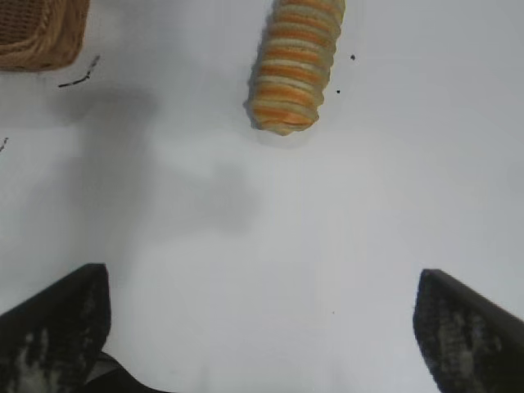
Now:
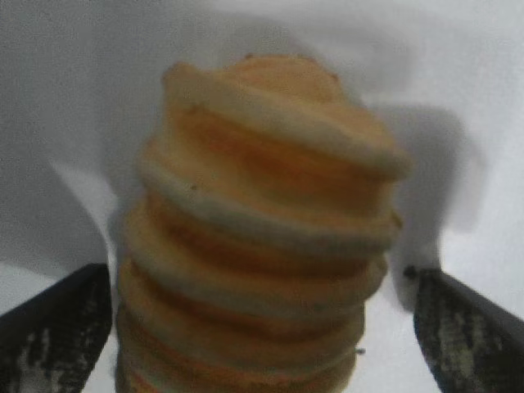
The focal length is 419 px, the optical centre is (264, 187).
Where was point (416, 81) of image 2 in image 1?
out of view
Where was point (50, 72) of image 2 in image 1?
out of view
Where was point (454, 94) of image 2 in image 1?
out of view
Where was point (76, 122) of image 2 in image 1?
out of view
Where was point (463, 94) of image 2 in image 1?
out of view
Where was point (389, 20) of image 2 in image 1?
out of view
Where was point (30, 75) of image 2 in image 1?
out of view
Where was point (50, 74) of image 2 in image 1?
out of view
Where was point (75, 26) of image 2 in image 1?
out of view
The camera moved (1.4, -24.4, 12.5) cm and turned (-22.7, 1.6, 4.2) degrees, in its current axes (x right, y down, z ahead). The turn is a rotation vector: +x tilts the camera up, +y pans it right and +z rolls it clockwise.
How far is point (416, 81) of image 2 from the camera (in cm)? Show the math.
In image 1: out of view, so can't triangulate
Estimated depth ≈ 10.8 cm
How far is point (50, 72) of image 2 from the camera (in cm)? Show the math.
In image 1: out of view, so can't triangulate
Estimated depth ≈ 11.1 cm
